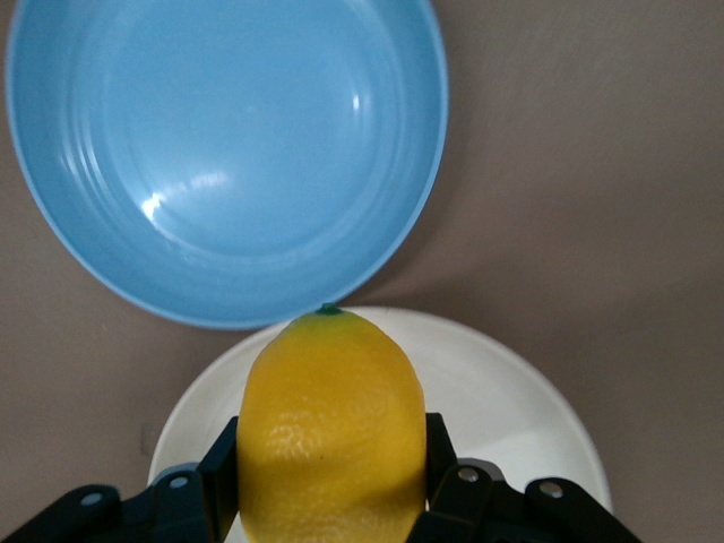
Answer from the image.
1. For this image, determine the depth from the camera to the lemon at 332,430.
4.5 in.
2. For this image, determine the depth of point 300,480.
4.4 in.
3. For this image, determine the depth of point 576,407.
8.6 in.
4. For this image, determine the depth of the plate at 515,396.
8.1 in.
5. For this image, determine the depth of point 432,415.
6.0 in.
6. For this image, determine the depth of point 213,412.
8.2 in.
